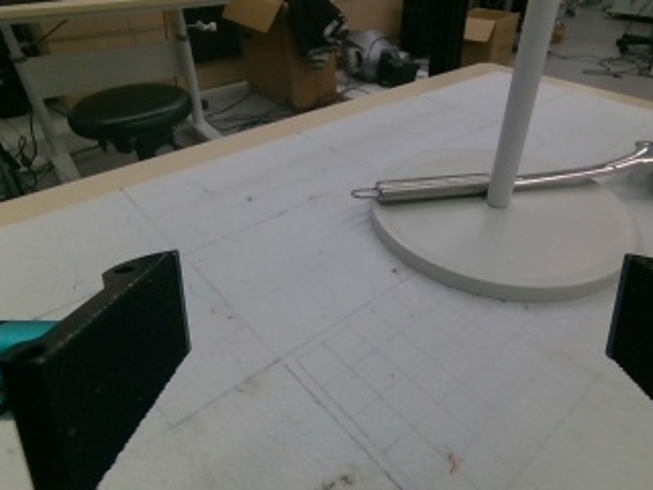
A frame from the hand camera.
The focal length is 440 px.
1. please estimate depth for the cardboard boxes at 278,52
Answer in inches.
84.9 inches
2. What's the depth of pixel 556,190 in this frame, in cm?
37.3 centimetres
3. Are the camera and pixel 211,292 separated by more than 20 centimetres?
yep
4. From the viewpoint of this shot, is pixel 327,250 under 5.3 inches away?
nope
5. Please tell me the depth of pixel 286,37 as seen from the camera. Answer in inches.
81.3 inches
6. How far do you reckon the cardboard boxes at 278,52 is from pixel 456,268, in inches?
83.3 inches
